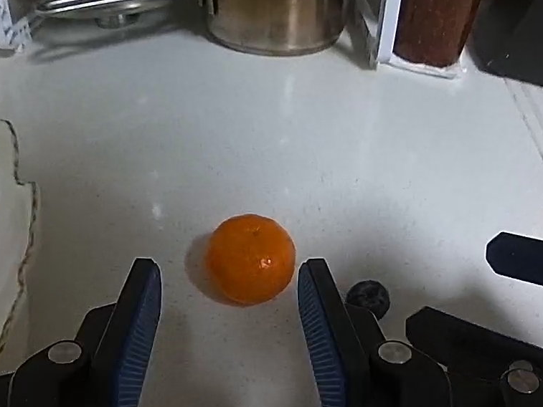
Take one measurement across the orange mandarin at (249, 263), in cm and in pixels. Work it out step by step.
True size: about 4.4 cm
Endpoints: (249, 214), (249, 306)
Apparent size = 306 - 214 = 92 px
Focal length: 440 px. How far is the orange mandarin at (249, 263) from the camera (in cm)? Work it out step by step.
Distance = focal length * true size / apparent size = 440 * 4.4 / 92 = 21.0 cm
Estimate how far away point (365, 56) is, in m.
0.43
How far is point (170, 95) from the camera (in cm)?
36.6
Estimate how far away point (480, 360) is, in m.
0.10
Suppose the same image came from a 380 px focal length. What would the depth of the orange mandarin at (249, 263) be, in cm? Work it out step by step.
Distance = focal length * true size / apparent size = 380 * 4.4 / 92 = 18.2 cm
